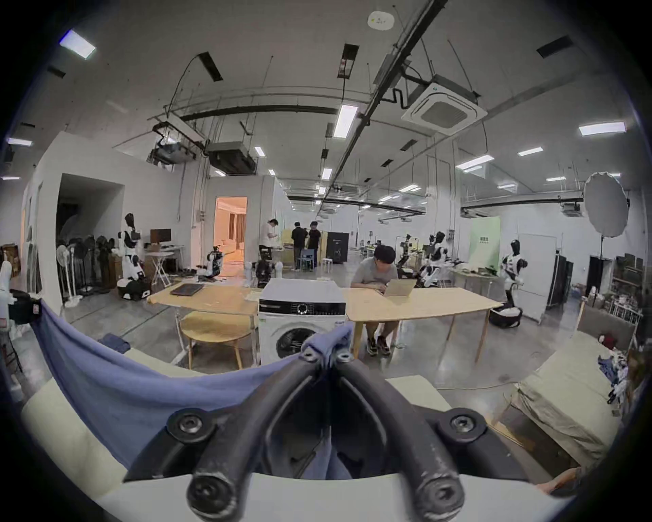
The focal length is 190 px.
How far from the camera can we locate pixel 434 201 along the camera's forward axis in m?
5.647

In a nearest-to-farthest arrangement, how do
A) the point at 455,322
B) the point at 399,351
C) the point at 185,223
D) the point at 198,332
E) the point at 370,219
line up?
the point at 198,332, the point at 399,351, the point at 455,322, the point at 185,223, the point at 370,219

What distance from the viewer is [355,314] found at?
1297 mm

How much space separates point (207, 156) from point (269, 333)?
584.6 cm

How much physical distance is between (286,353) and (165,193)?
19.040ft

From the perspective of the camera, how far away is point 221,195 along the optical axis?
17.886 ft

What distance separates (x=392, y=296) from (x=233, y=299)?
1399 mm

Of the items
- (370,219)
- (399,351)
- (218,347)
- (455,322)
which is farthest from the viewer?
(370,219)

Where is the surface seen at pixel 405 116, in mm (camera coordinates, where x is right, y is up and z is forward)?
(1249, 2273, 2306)

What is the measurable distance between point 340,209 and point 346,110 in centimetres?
533.1

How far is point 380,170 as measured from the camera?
810.7cm

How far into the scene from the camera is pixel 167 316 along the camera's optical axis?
7.003 ft

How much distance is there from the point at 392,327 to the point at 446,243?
5.040m

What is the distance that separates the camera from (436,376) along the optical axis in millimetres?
1528

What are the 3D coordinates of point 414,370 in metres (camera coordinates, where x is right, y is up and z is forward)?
(0.920, -1.137, 1.660)

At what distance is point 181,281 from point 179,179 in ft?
10.532

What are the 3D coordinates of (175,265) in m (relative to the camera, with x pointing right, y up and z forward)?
(-4.285, -0.128, 4.436)

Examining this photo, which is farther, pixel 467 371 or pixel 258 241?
pixel 258 241

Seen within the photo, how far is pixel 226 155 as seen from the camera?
414.1 centimetres

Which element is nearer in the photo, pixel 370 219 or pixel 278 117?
pixel 278 117

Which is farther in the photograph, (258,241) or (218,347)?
(258,241)

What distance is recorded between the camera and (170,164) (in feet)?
13.888

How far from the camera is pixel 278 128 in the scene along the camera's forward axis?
5864 mm
